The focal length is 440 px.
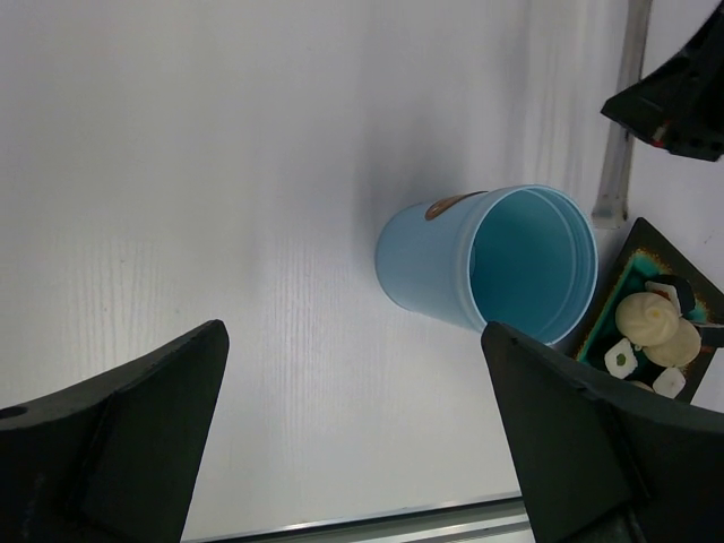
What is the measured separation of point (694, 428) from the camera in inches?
2.42

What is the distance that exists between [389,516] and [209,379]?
38.2cm

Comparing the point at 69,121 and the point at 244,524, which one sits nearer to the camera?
the point at 69,121

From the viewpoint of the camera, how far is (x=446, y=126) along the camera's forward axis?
0.43 meters

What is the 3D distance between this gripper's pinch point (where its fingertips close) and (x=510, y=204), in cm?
22.5

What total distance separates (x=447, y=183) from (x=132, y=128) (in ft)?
0.91

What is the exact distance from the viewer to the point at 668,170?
525 mm

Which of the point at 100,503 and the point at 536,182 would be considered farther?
the point at 536,182

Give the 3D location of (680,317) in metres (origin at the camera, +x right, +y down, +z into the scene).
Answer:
(0.359, 0.047, 0.495)

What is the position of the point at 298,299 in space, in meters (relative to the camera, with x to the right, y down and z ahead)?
(-0.058, 0.021, 0.391)

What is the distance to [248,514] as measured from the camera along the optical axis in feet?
1.28

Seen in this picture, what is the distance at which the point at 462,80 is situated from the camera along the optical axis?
42.8cm

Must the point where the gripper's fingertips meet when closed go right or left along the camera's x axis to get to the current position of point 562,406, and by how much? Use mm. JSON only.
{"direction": "right", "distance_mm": 45}

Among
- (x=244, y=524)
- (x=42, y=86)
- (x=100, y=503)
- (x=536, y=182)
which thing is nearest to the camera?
(x=100, y=503)

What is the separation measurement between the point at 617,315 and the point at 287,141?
397 millimetres

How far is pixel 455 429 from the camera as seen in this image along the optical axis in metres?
0.45

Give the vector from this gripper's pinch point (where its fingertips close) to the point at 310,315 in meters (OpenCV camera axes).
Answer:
(-0.046, 0.016, 0.246)

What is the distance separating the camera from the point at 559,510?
96 mm

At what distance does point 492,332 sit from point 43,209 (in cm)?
33.9

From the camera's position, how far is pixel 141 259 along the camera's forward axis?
1.140 feet

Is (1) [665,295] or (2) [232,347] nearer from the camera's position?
(2) [232,347]

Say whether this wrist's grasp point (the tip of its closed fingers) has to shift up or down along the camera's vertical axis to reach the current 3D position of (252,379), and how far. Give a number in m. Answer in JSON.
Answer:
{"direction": "down", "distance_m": 0.071}

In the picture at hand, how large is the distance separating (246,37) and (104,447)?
366 millimetres

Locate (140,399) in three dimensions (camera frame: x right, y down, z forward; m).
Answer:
(-0.046, 0.026, 0.090)

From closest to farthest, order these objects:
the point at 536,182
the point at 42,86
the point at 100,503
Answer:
the point at 100,503, the point at 42,86, the point at 536,182

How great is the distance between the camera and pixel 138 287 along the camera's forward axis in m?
0.35

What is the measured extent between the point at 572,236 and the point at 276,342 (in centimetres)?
25.3
